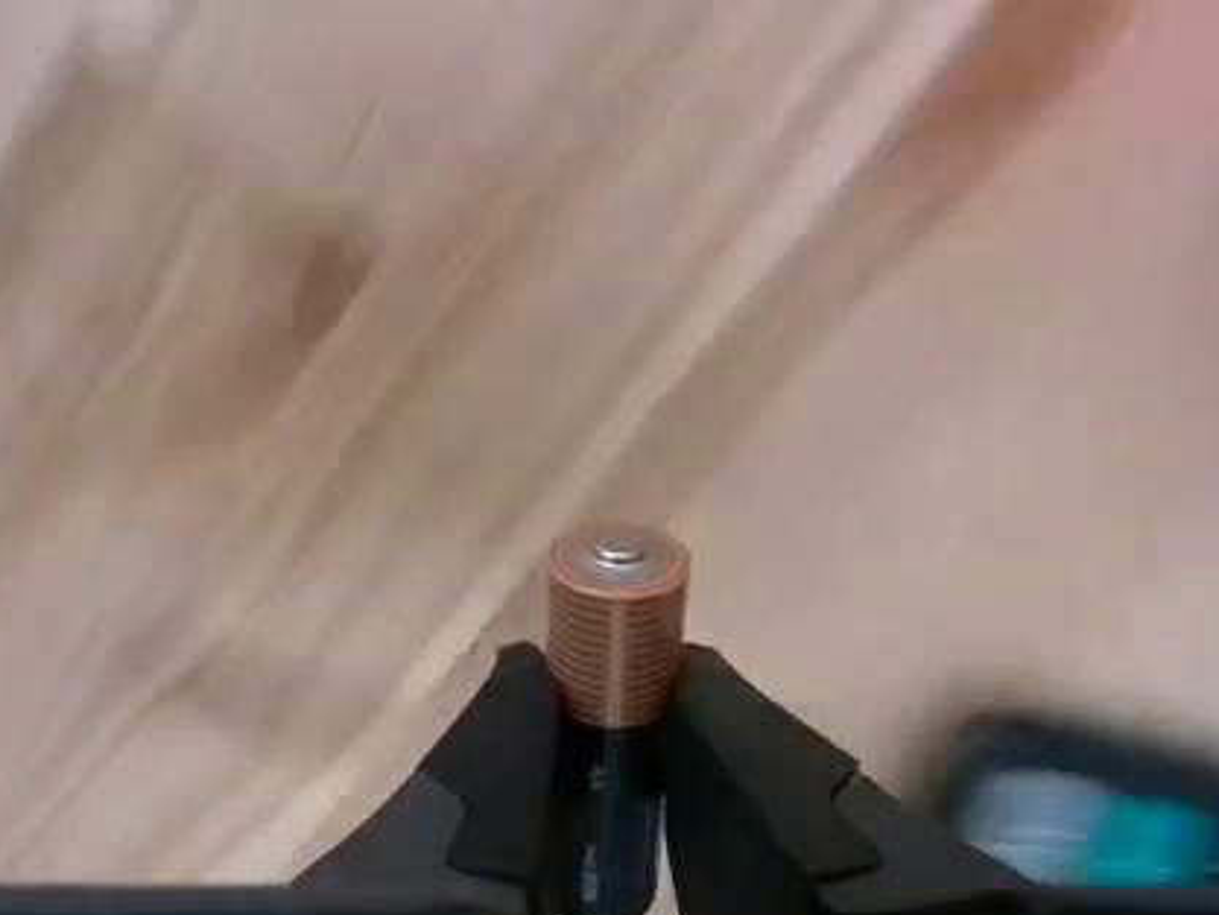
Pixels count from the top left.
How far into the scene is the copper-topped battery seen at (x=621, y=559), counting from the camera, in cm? The copper-topped battery seen at (x=621, y=559) sits about 9.9 centimeters away.
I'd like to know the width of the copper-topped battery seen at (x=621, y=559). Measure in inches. 0.5 inches, roughly.
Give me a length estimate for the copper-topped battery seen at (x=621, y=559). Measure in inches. Somewhere around 0.9 inches.
